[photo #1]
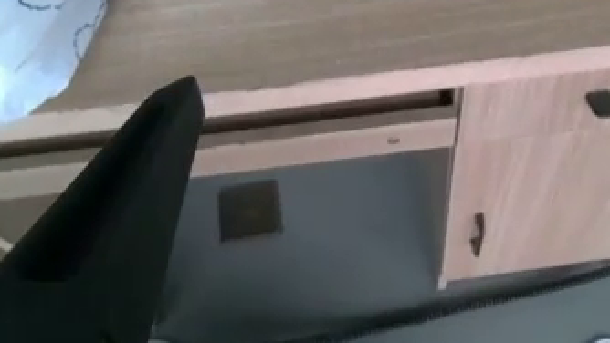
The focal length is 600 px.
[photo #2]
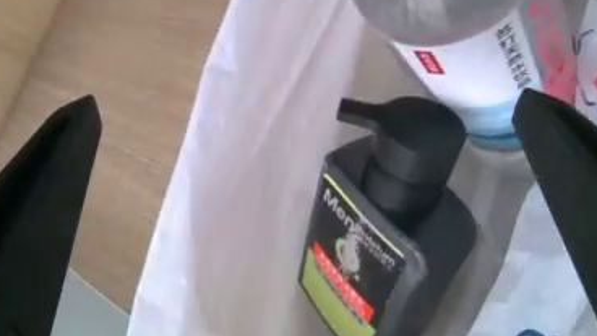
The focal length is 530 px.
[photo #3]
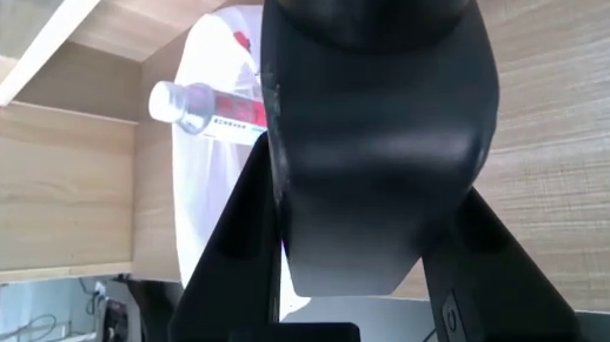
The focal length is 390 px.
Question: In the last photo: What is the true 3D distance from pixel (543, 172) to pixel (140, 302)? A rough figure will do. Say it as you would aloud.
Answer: one hundred eighty-two centimetres

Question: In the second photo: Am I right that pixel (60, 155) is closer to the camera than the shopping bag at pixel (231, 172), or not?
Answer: yes

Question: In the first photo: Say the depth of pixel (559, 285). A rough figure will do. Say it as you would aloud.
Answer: one hundred five centimetres

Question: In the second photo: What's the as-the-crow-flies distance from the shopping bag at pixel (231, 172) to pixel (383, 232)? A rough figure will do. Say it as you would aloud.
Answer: eight centimetres

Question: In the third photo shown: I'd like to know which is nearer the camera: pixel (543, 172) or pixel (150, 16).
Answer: pixel (543, 172)

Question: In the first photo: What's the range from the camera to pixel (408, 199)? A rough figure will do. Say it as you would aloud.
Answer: one hundred fourteen centimetres

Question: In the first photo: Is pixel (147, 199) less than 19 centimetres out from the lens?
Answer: yes

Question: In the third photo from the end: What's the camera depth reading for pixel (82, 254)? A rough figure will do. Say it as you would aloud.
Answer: nine centimetres

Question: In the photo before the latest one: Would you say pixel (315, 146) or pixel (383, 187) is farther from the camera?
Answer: pixel (315, 146)

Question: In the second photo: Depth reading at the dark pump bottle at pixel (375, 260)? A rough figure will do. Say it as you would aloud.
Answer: twenty-two centimetres

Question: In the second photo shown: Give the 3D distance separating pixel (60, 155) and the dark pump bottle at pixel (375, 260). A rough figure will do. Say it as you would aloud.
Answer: fifteen centimetres

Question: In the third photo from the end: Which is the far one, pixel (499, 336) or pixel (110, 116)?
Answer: pixel (499, 336)

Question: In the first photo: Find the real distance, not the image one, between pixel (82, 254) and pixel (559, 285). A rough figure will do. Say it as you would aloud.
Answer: one hundred ten centimetres

